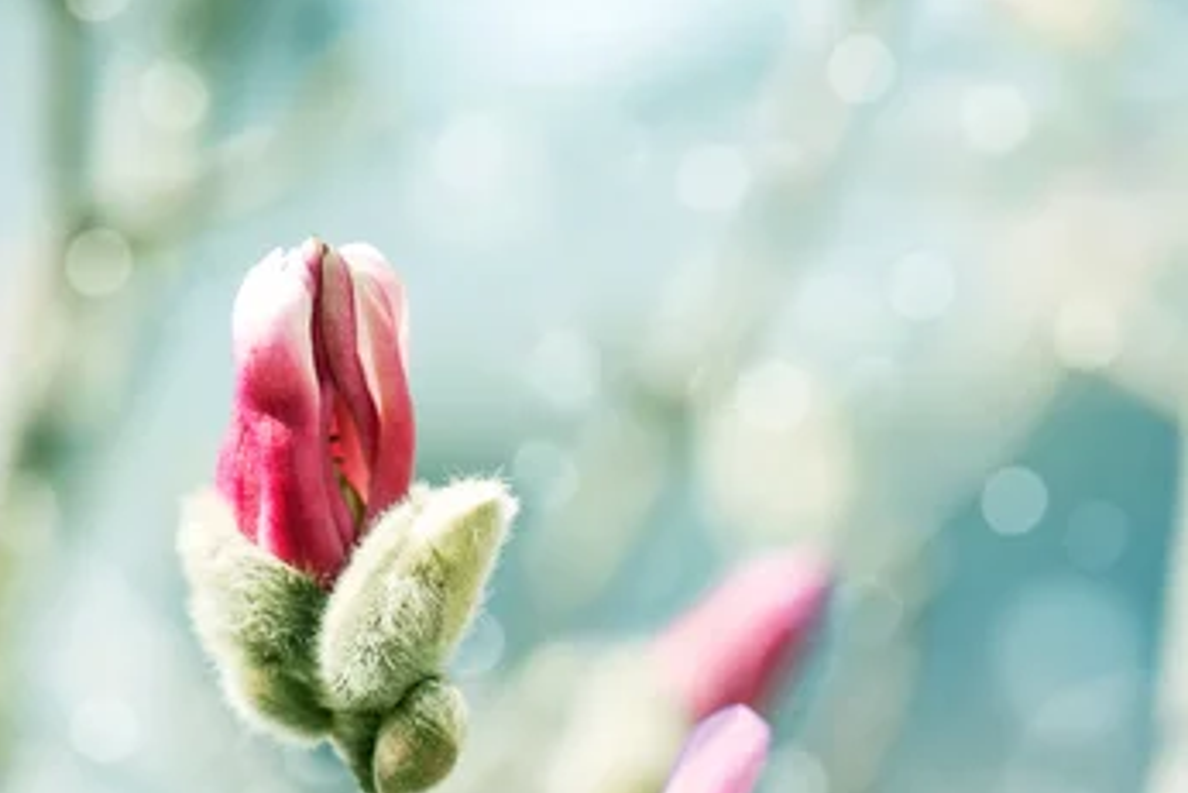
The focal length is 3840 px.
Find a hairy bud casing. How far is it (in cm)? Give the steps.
Pixel: (255, 623)
Edges: (197, 496), (310, 739)
Size in pixels = sqrt((310 - 197)**2 + (739 - 496)**2) = 268 px
True size ~ 2.3 cm
Depth = focal length * true size / size in pixels = 3840 * 2.3 / 268 = 33.0 cm
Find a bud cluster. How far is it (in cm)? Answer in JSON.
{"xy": [338, 530], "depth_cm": 33.2}
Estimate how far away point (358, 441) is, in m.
0.330
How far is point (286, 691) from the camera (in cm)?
33.4
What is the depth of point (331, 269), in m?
0.321
